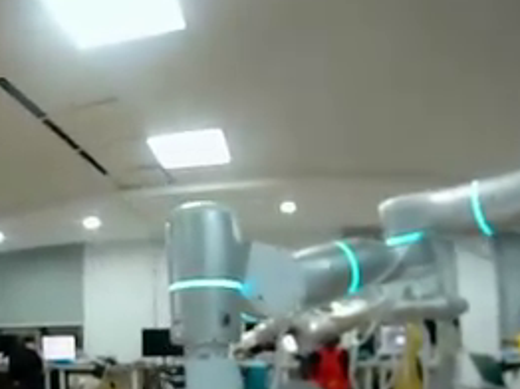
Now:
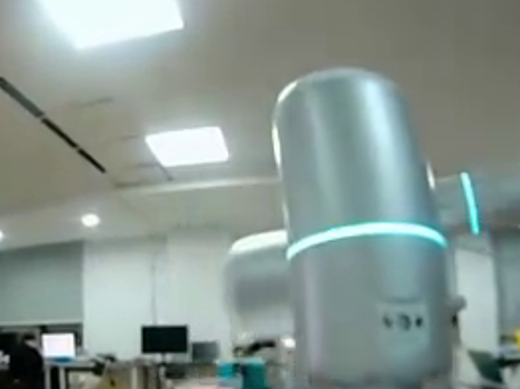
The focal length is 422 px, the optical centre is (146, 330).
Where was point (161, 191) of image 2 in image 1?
[163, 193]
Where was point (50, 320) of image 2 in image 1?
[51, 322]
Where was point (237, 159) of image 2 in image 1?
[238, 162]
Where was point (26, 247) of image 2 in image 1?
[28, 248]
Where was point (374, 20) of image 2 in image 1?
[376, 22]
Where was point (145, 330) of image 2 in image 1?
[146, 333]
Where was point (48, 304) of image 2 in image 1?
[49, 306]
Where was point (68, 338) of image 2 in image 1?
[68, 340]
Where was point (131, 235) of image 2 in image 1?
[133, 237]
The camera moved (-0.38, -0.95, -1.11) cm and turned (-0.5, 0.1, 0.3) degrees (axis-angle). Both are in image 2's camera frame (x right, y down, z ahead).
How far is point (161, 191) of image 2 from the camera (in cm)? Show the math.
Match in image 1: (163, 193)
Lens distortion: too large to triangulate
Estimated depth: about 413.0 cm
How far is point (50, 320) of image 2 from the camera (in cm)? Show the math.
Match in image 1: (51, 322)
Lens distortion: small
Corrected for the turn = (51, 322) rotated by (0.5, -0.1, -0.3) degrees = (50, 319)
Shift in y = 319 - 320 = -1 px, too small to triangulate
Estimated depth: about 584.7 cm
